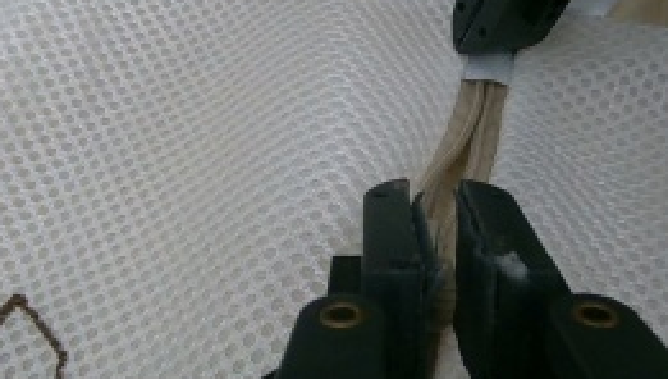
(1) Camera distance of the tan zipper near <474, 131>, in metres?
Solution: The tan zipper near <474, 131> sits about 0.152 m away.
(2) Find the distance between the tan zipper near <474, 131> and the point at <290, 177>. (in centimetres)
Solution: That's roughly 5.2 cm.
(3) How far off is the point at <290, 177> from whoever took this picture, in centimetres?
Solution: It's roughly 15.2 cm from the lens.
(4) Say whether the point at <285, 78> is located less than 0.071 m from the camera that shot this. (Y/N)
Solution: N
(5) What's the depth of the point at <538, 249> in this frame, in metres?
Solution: It's about 0.076 m away.
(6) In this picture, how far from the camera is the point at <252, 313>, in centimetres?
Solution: Estimated at 13.9 cm.
